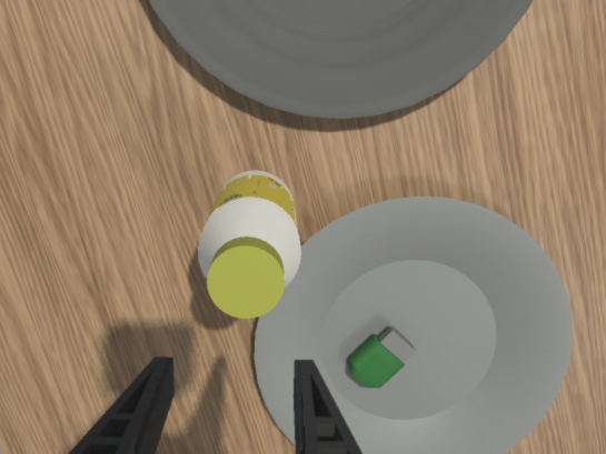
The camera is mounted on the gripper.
The plug at (380, 357) appears at a camera distance of 14.2 inches.
Pixel (472, 282) appears at a camera distance of 14.4 inches.
Pixel (256, 270) appears at a camera distance of 9.0 inches.
The bottle at (250, 244) appears at a camera distance of 9.0 inches.
